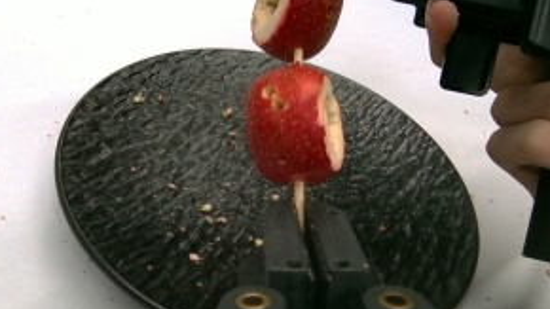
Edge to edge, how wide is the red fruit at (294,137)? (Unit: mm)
Something like 21 mm.
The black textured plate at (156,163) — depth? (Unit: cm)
Depth: 20 cm.
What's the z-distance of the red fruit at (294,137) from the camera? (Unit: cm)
Around 9 cm.
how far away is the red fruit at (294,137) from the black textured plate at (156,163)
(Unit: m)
It comes to 0.12 m.
